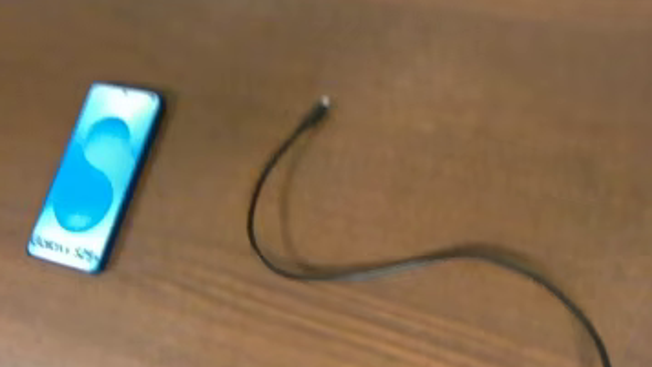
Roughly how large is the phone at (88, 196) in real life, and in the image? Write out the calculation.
Physical size ≈ 15.9 cm
Opposite edges: (62, 263), (132, 87)
Apparent size = √((132 - 62)² + (263 - 87)²) = 189 px
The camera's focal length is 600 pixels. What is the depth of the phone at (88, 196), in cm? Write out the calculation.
Depth = focal length × physical size / apparent size = 600 × 15.9 / 189 = 50.5 cm
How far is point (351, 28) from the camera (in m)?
0.488
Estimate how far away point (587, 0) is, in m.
0.451
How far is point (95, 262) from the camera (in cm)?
46.8
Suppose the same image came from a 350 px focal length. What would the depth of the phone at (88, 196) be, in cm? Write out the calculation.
Depth = focal length × physical size / apparent size = 350 × 15.9 / 189 = 29.4 cm
